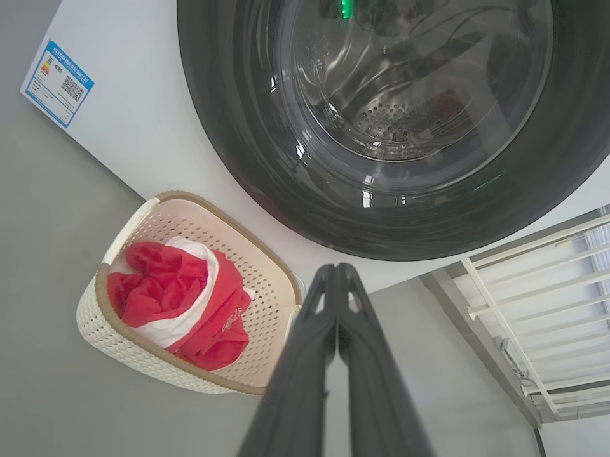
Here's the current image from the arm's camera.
Not the length, the width: how wide is the blue label sticker seen at (60,84) (inches)?
Answer:
2.8 in.
